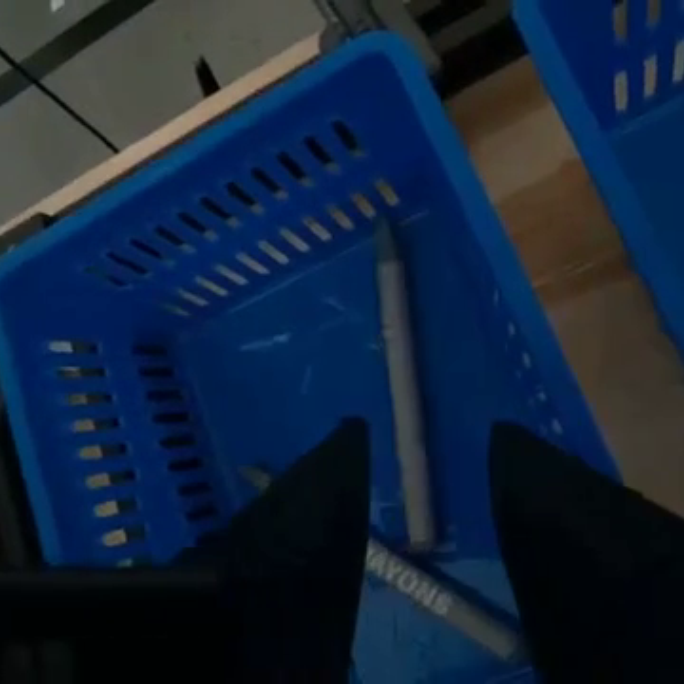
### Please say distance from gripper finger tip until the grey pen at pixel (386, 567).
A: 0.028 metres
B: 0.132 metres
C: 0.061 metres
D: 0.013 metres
C

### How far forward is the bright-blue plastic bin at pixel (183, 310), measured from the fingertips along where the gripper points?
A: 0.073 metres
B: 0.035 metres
A

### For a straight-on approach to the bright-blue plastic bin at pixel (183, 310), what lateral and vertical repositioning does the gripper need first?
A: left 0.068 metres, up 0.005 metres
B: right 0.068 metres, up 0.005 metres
A

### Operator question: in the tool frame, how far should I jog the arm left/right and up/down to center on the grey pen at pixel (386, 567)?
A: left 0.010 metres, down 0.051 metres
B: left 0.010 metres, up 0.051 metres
A

